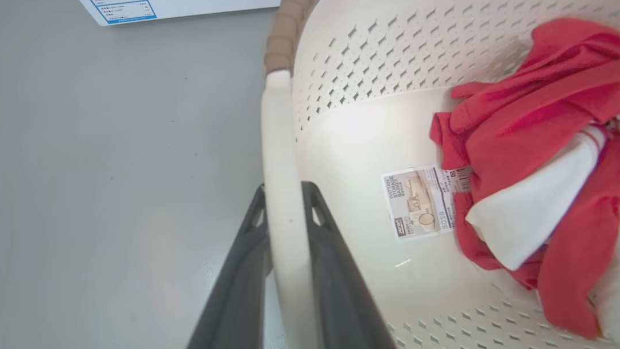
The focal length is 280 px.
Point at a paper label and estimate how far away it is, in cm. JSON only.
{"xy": [422, 187], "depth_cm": 24.2}
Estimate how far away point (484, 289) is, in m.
0.216
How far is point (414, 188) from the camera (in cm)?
24.2
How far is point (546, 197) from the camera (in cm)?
16.3
